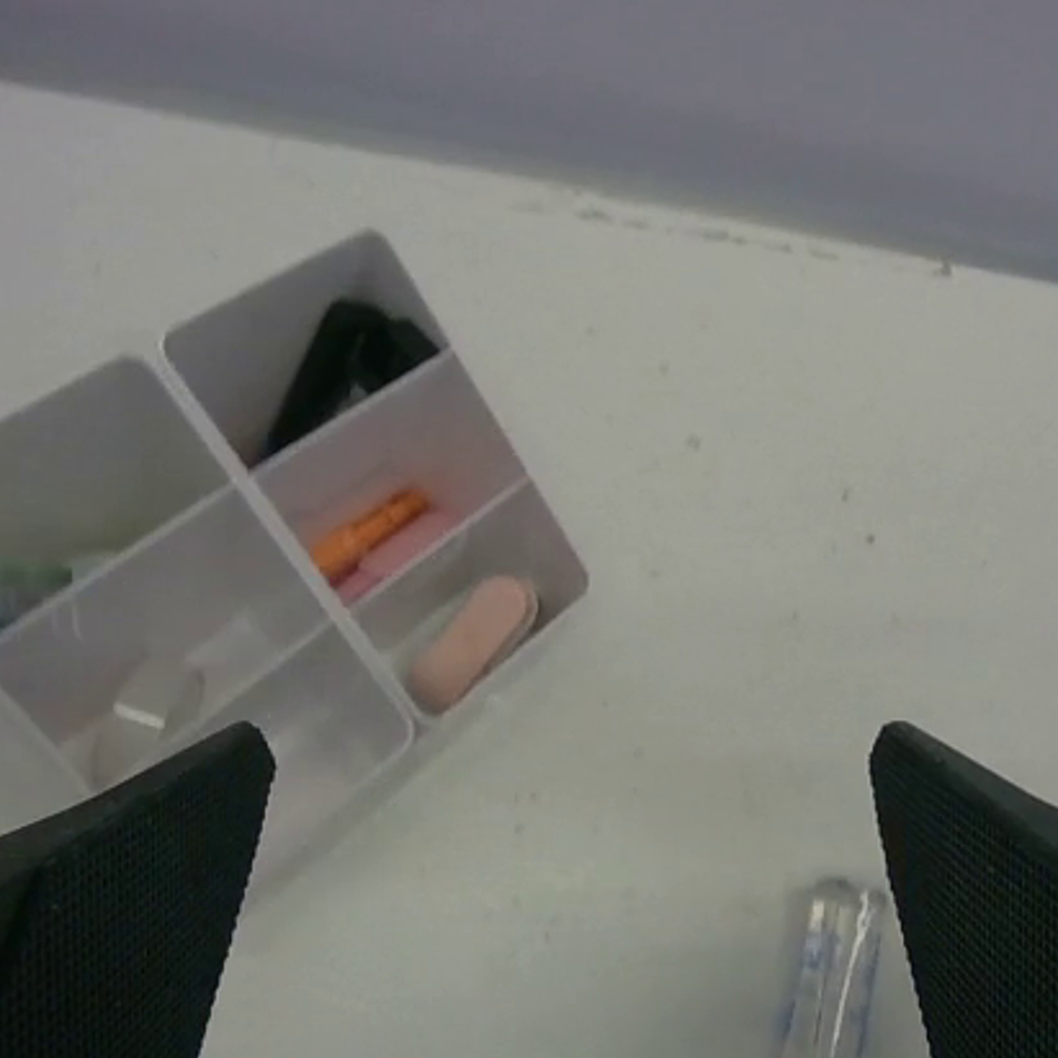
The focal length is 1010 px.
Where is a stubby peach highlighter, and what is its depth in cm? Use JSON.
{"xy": [469, 639], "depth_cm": 39.8}
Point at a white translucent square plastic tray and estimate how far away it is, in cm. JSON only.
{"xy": [57, 487], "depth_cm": 32.1}
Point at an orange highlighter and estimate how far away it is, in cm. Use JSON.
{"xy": [371, 529], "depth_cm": 43.1}
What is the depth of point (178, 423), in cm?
32.1
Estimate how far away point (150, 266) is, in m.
0.477
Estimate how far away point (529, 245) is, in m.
0.549
